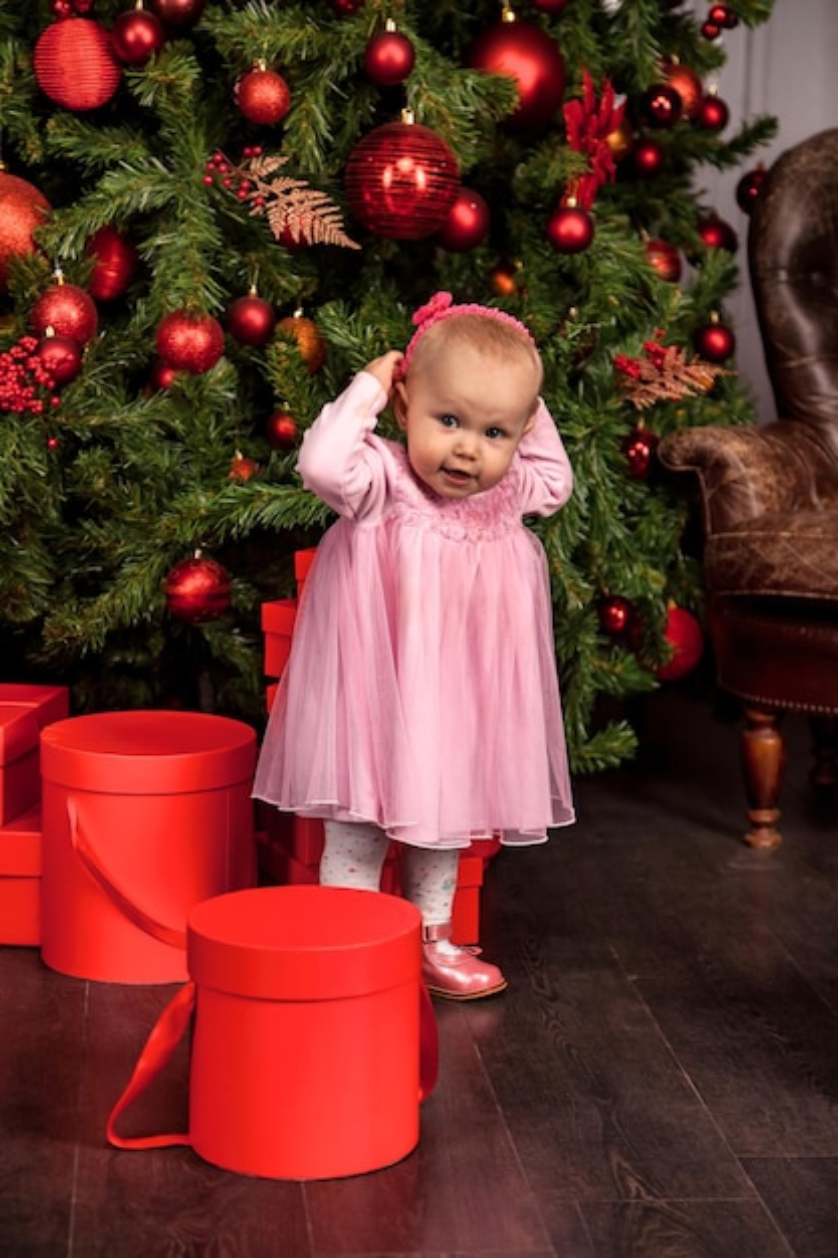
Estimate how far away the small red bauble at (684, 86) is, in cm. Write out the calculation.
Edge pixels: (667, 65), (693, 113)
Real size ≈ 10.3 cm
Size in pixels = √((693 − 667)² + (113 − 65)²) = 55 px
Focal length ≈ 1860 px
Distance = focal length × real size / size in pixels = 1860 × 10.3 / 55 = 348.3 cm
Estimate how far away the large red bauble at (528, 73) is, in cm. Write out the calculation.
Edge pixels: (488, 30), (554, 116)
Real size ≈ 17.8 cm
Size in pixels = √((554 − 488)² + (116 − 30)²) = 108 px
Distance = focal length × real size / size in pixels = 1860 × 17.8 / 108 = 306.6 cm
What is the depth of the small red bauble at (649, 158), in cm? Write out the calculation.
Edge pixels: (647, 137), (647, 176)
Real size ≈ 7.1 cm
Size in pixels = 176 − 137 = 39 px
Distance = focal length × real size / size in pixels = 1860 × 7.1 / 39 = 338.6 cm
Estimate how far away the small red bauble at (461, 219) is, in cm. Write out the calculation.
Edge pixels: (476, 192), (453, 250)
Real size ≈ 10.2 cm
Size in pixels = √((476 − 453)² + (250 − 192)²) = 62 px
Distance = focal length × real size / size in pixels = 1860 × 10.2 / 62 = 306.0 cm
